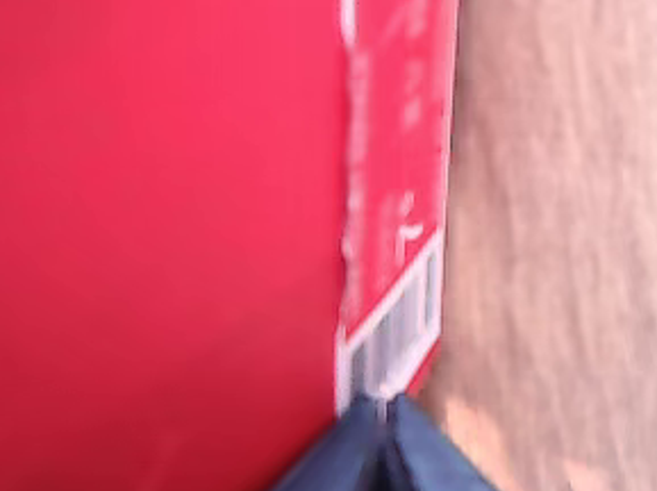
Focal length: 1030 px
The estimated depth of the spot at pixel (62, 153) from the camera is 66 mm.
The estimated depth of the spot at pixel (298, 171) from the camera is 99 mm.
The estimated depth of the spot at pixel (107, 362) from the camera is 76 mm.
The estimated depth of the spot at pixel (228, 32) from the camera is 82 mm.
